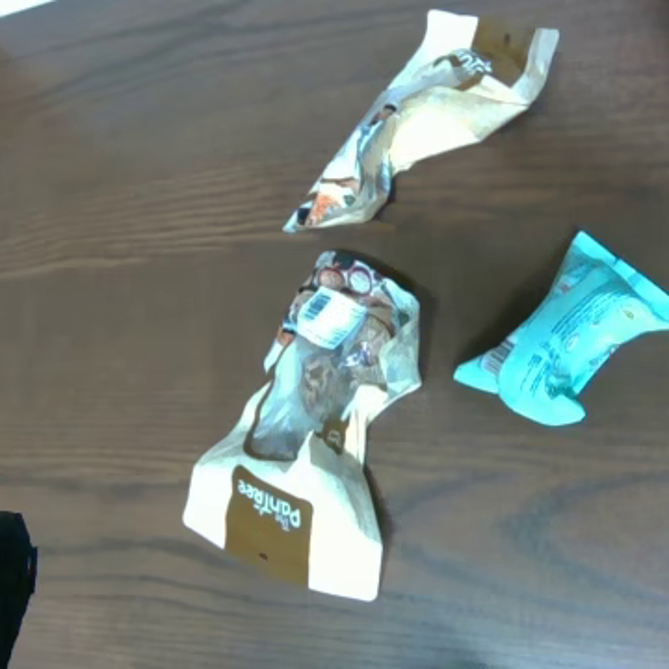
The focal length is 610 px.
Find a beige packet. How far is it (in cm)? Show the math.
Pixel: (281, 502)
Opposite edges: (275, 575), (341, 252)
Size in pixels = sqrt((341 - 275)^2 + (575 - 252)^2) = 330 px
True size: about 22.3 cm
Depth = focal length * true size / size in pixels = 610 * 22.3 / 330 = 41.2 cm
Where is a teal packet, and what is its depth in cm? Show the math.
Pixel: (603, 305)
Opposite edges: (514, 410), (638, 273)
Size in pixels = sqrt((638 - 514)^2 + (410 - 273)^2) = 185 px
True size: about 11.4 cm
Depth = focal length * true size / size in pixels = 610 * 11.4 / 185 = 37.6 cm
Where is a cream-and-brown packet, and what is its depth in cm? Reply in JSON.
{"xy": [467, 84], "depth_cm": 40.6}
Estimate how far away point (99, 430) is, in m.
0.49
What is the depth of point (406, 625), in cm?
37.1
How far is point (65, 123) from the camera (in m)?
0.61
